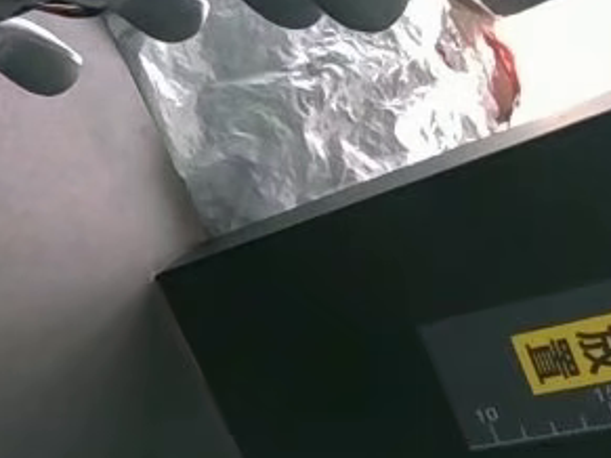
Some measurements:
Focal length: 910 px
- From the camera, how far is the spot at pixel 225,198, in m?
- 0.385m
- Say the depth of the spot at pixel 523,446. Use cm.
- 30.3cm
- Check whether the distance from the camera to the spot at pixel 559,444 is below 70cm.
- yes
